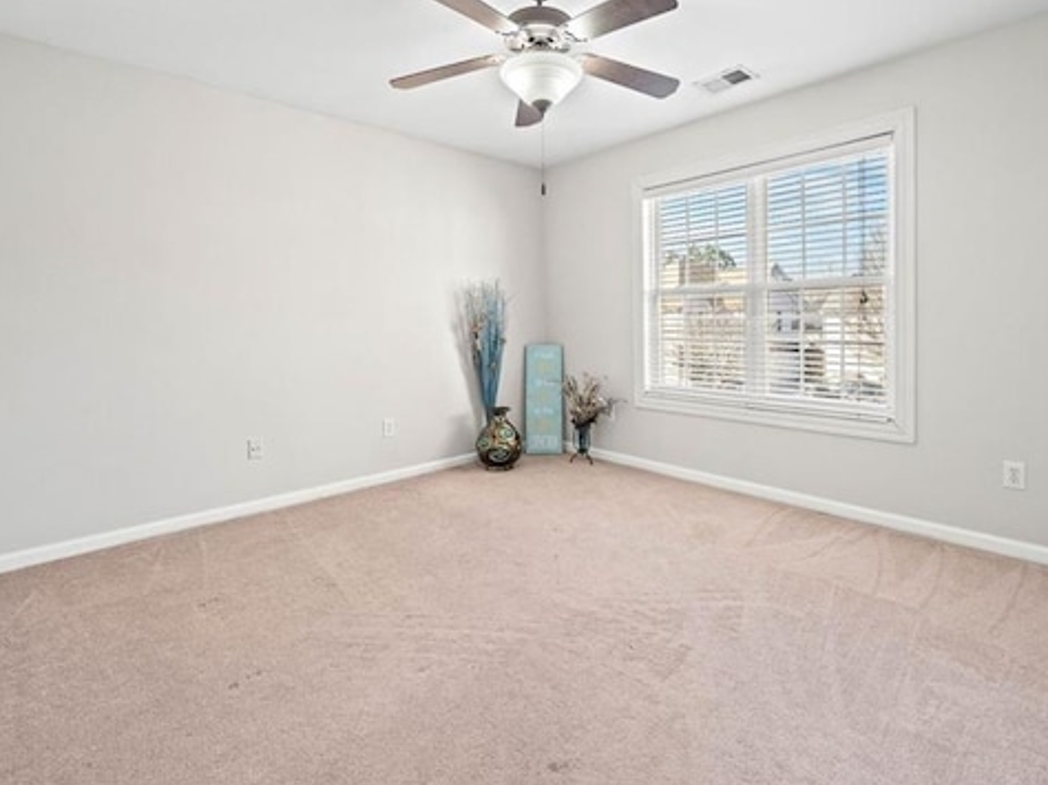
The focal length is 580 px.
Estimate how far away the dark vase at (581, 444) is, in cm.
474.2
